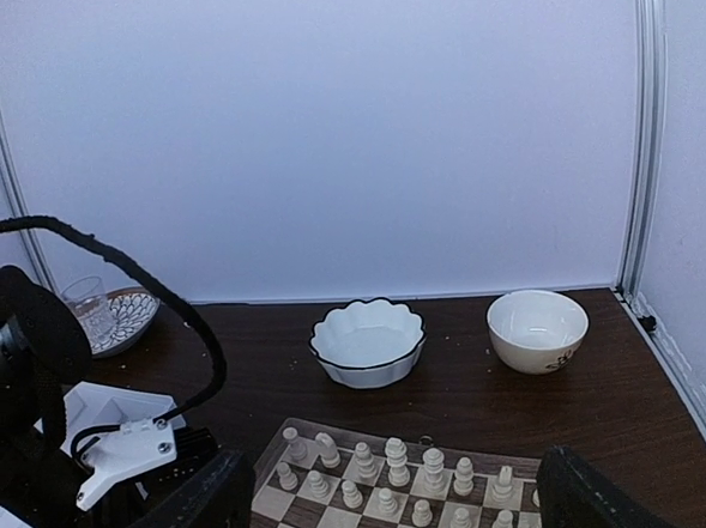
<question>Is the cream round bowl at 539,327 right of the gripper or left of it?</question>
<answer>right</answer>
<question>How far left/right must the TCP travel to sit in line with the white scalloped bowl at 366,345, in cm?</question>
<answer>3.3 centimetres to the left</answer>
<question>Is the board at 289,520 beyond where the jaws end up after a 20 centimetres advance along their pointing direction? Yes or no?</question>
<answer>no</answer>
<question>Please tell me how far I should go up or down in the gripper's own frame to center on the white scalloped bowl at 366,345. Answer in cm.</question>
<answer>22.1 centimetres down</answer>
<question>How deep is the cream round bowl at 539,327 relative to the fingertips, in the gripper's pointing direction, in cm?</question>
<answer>34.1 centimetres</answer>
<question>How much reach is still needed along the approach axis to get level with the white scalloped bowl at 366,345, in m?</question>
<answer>0.365 metres</answer>
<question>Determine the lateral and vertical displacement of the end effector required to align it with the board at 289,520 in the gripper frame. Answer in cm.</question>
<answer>8.4 centimetres to the left; 22.0 centimetres down</answer>
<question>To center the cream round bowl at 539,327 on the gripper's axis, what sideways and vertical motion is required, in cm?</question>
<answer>18.3 centimetres to the right; 18.1 centimetres down</answer>
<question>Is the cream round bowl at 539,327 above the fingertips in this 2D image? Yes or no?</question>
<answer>yes</answer>
